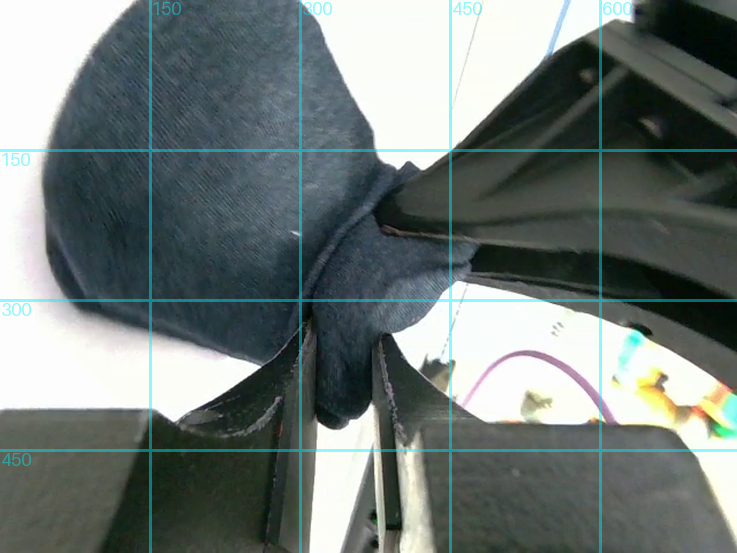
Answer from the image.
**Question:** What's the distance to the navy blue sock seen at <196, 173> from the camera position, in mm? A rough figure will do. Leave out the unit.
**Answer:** 105

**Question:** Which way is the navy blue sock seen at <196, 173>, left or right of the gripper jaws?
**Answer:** left

